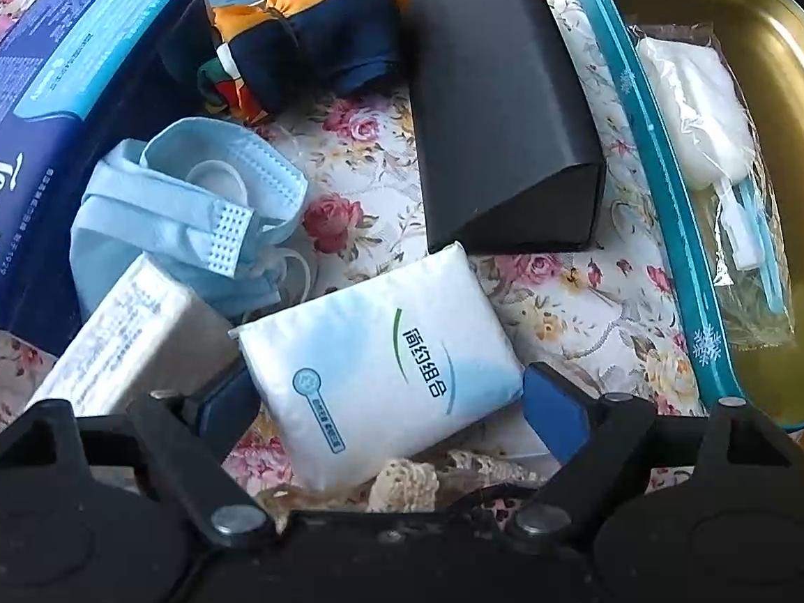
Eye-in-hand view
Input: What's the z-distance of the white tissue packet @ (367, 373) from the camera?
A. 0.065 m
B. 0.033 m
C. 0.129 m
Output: C
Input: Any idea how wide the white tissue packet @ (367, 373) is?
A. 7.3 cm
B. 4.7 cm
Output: B
